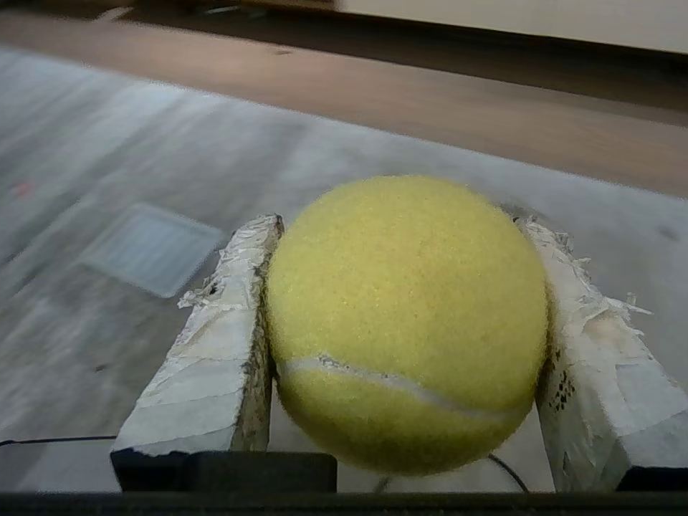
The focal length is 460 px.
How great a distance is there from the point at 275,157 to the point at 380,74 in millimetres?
435

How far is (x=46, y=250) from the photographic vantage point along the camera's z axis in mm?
1066

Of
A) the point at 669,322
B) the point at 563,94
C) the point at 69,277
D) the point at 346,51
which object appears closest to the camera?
the point at 669,322

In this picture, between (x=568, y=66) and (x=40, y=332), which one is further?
(x=568, y=66)

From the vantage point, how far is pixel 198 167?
1178 mm

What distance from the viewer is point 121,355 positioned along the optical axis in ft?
2.83

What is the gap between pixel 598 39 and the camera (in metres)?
1.09

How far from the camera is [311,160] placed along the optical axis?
44.74 inches

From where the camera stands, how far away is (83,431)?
0.76 m

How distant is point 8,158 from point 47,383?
813 millimetres

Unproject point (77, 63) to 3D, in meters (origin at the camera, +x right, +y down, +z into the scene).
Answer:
(-0.934, -0.682, 1.638)

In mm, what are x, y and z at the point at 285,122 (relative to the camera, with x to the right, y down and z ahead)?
(-158, -365, 1249)

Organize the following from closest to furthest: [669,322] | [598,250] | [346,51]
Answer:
[669,322], [598,250], [346,51]

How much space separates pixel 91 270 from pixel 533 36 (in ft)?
4.37

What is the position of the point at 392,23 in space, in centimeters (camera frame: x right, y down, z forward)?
(15.6, -76.1, 149.2)

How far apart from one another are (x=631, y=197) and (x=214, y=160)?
965mm

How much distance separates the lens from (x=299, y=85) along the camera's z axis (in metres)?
1.36

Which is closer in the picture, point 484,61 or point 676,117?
point 676,117

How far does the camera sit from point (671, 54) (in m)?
1.19

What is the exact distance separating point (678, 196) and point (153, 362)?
1.08 meters

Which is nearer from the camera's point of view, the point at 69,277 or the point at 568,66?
the point at 69,277

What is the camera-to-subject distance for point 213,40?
1.61 metres

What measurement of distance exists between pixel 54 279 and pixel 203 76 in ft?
2.62
